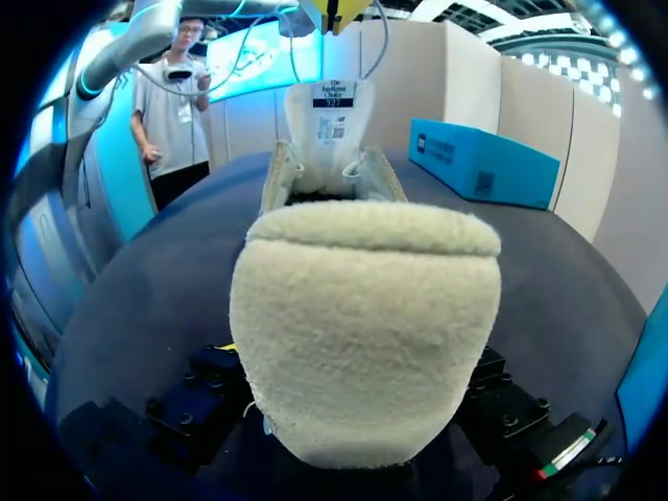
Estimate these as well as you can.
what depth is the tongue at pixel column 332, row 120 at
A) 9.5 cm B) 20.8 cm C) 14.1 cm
C
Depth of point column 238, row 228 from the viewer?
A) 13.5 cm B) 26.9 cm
B
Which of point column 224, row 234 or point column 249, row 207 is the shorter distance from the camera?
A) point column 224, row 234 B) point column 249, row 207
A
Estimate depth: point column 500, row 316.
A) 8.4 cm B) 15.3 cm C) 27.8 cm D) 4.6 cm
B
